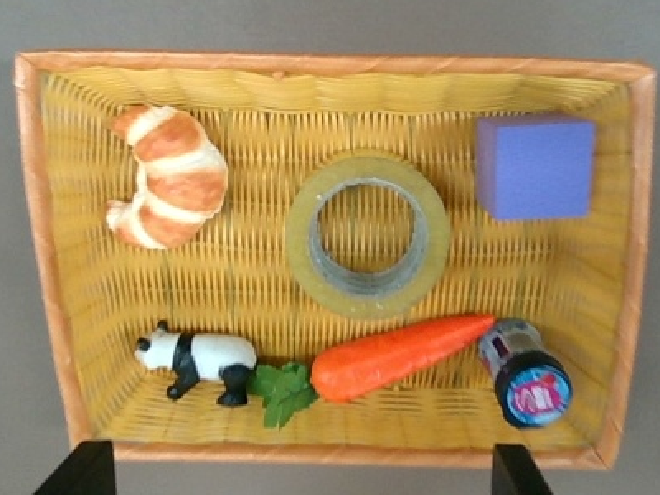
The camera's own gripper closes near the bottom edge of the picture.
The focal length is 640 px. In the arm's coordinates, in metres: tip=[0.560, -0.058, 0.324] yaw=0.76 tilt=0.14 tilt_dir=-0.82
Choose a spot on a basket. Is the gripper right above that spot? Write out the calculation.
Basket: at (278, 113)
Going straight down, the gripper lands at: (329, 226)
Error right in the picture ≈ -0.035 m
Error up in the picture ≈ 0.084 m
Picture right, in the arm's axes = (cos(yaw), sin(yaw)) = (cos(0.76), sin(0.76)) = (0.725, 0.689)
Picture up, in the arm's axes = (-sin(yaw), cos(yaw)) = (-0.689, 0.725)
Move = error right · picture right + error up · picture up = -0.035 · (0.725, 0.689) + 0.084 · (-0.689, 0.725) = (-0.083, 0.037) m
Target = tip + move = (0.560, -0.058) + (-0.083, 0.037) = (0.477, -0.021) m
Length of the move = √((-0.083)² + 0.037²) = 0.091 m
Lined up (within 0.02 m)? 0.091 ≥ 0.02, so no
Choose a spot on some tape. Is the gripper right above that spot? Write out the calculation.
Tape: at (355, 294)
Going straight down, the gripper lands at: (329, 226)
Error right in the picture ≈ 0.017 m
Error up in the picture ≈ -0.038 m
Picture right, in the arm's axes = (cos(yaw), sin(yaw)) = (cos(0.76), sin(0.76)) = (0.725, 0.689)
Picture up, in the arm's axes = (-sin(yaw), cos(yaw)) = (-0.689, 0.725)
Move = error right · picture right + error up · picture up = 0.017 · (0.725, 0.689) + (-0.038) · (-0.689, 0.725) = (0.039, -0.016) m
Target = tip + move = (0.560, -0.058) + (0.039, -0.016) = (0.599, -0.074) m
Length of the move = √(0.039² + (-0.016)²) = 0.042 m
Lined up (within 0.02 m)? 0.042 ≥ 0.02, so no
